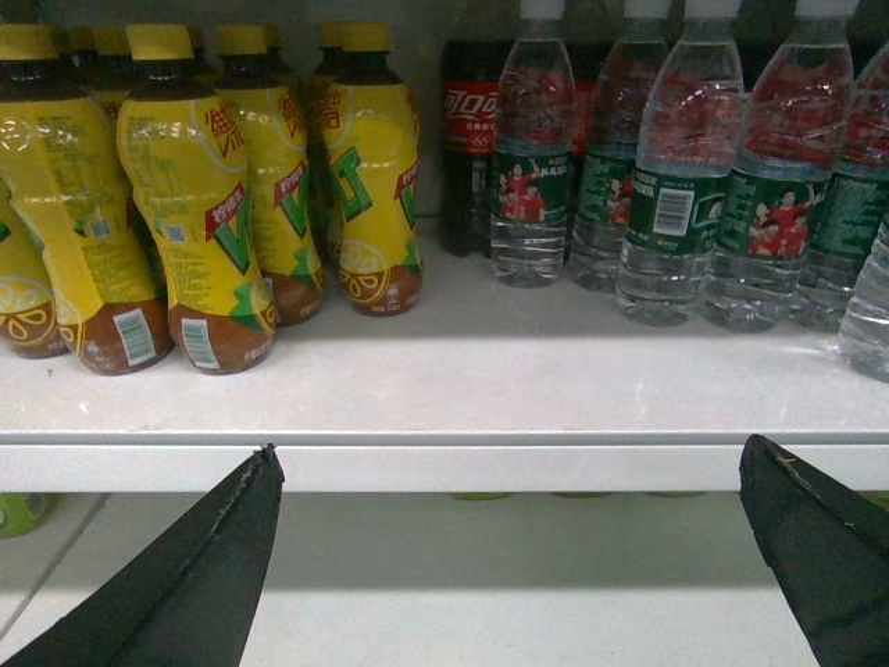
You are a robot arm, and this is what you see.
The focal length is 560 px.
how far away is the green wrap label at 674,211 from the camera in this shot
38.4 centimeters
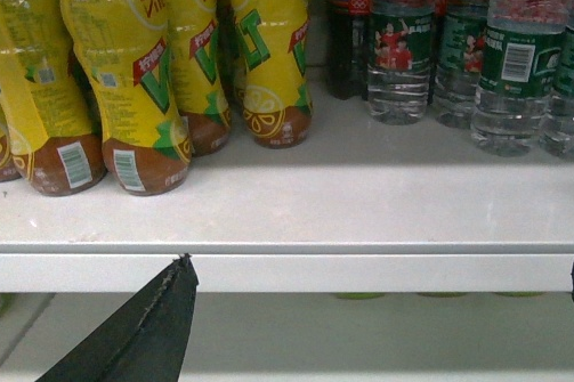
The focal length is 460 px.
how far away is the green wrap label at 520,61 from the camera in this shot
38.2 centimeters
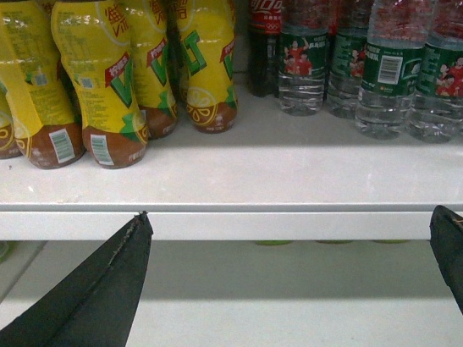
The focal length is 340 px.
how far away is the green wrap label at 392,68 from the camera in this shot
38.3 centimeters
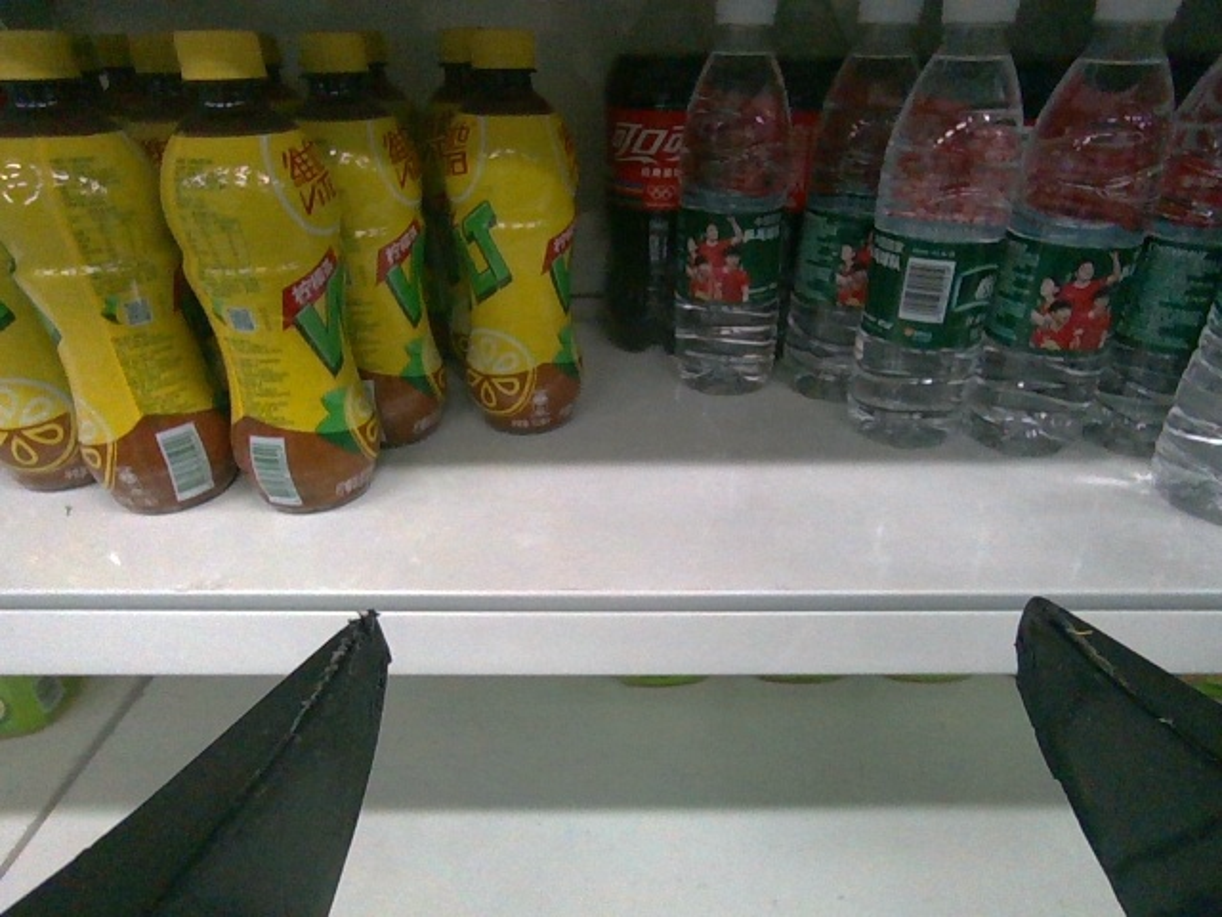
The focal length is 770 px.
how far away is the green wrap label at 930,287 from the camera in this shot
38.2 centimeters
